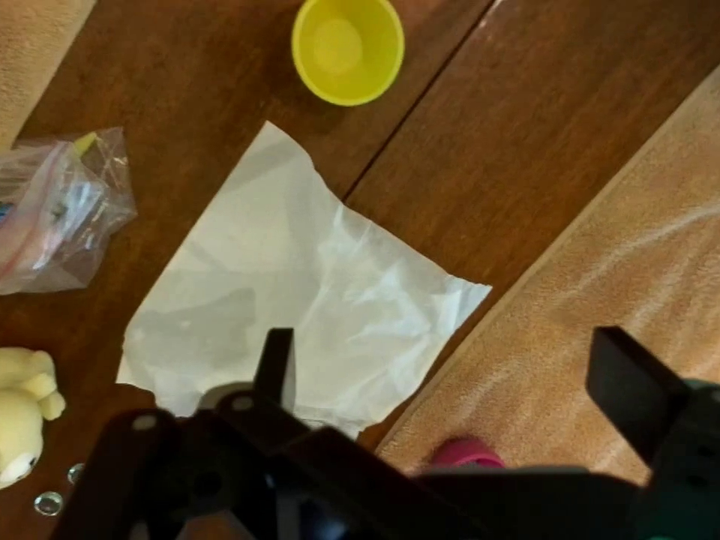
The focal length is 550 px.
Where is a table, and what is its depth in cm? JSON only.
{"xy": [517, 173], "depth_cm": 37.1}
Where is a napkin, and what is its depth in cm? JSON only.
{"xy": [300, 278], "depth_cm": 37.1}
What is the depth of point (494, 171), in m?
0.368
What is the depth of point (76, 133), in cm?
31.4
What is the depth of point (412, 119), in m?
0.346
